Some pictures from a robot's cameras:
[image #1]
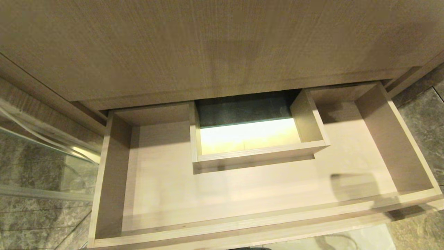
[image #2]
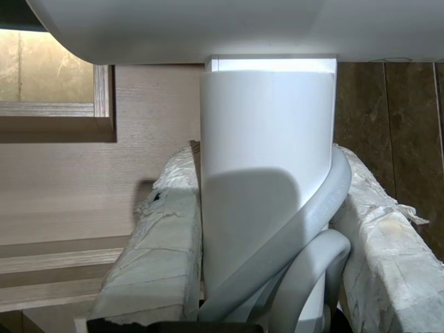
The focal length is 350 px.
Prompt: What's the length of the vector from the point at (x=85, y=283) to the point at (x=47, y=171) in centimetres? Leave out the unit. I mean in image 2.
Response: 23.7

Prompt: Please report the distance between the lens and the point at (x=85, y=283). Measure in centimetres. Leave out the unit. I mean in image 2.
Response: 36.8

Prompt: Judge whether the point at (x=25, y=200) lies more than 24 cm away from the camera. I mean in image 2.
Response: yes

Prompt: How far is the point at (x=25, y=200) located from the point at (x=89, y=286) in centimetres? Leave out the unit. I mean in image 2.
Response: 23.2

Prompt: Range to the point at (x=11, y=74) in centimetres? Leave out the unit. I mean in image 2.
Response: 77.7

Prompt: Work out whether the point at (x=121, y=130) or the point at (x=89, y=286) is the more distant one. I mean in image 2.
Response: point at (x=121, y=130)

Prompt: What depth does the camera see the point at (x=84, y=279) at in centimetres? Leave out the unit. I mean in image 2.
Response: 37.7

